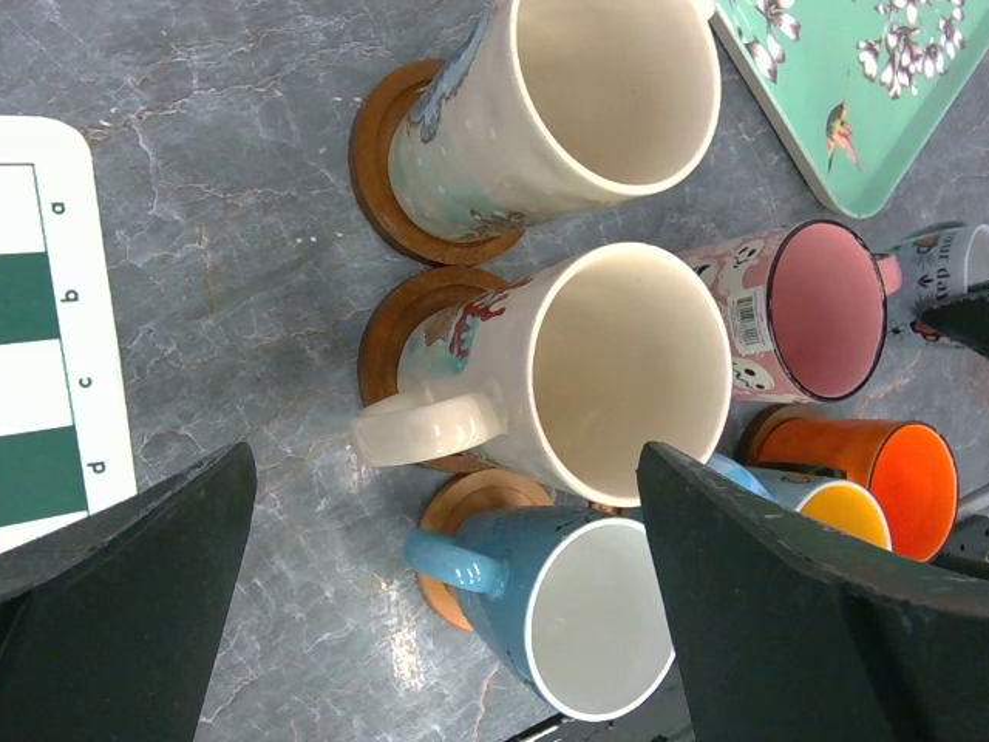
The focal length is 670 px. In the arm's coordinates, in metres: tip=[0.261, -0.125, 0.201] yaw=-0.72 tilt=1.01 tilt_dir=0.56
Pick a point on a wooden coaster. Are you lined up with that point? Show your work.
Wooden coaster: at (401, 88)
Spot straight below the gripper: (281, 434)
Error right in the picture ≈ 0.053 m
Error up in the picture ≈ 0.175 m
Picture right, in the arm's axes = (cos(yaw), sin(yaw)) = (cos(-0.72), sin(-0.72)) = (0.752, -0.659)
Picture up, in the arm's axes = (-sin(yaw), cos(yaw)) = (0.659, 0.752)
Move = error right × picture right + error up × picture up = 0.053 × (0.752, -0.659) + 0.175 × (0.659, 0.752) = (0.155, 0.097) m
Target = tip + move = (0.261, -0.125) + (0.155, 0.097) = (0.416, -0.028) m
Distance to move = √(0.155² + 0.097²) = 0.183 m
Lined up (within 0.02 m)? 0.183 ≥ 0.02, so no
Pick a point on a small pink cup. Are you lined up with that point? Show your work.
Small pink cup: at (796, 279)
Spot straight below the gripper: (281, 434)
Error right in the picture ≈ 0.210 m
Error up in the picture ≈ 0.073 m
Picture right, in the arm's axes = (cos(yaw), sin(yaw)) = (cos(-0.72), sin(-0.72)) = (0.752, -0.659)
Picture up, in the arm's axes = (-sin(yaw), cos(yaw)) = (0.659, 0.752)
Move = error right × picture right + error up × picture up = 0.210 × (0.752, -0.659) + 0.073 × (0.659, 0.752) = (0.206, -0.083) m
Target = tip + move = (0.261, -0.125) + (0.206, -0.083) = (0.467, -0.208) m
Distance to move = √(0.206² + (-0.083)²) = 0.222 m
Lined up (within 0.02 m)? 0.222 ≥ 0.02, so no
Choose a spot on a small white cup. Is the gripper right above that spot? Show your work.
Small white cup: at (572, 370)
Spot straight below the gripper: (281, 434)
Error right in the picture ≈ 0.116 m
Error up in the picture ≈ 0.030 m
Picture right, in the arm's axes = (cos(yaw), sin(yaw)) = (cos(-0.72), sin(-0.72)) = (0.752, -0.659)
Picture up, in the arm's axes = (-sin(yaw), cos(yaw)) = (0.659, 0.752)
Move = error right × picture right + error up × picture up = 0.116 × (0.752, -0.659) + 0.030 × (0.659, 0.752) = (0.107, -0.054) m
Target = tip + move = (0.261, -0.125) + (0.107, -0.054) = (0.368, -0.179) m
Distance to move = √(0.107² + (-0.054)²) = 0.120 m
Lined up (within 0.02 m)? 0.120 ≥ 0.02, so no
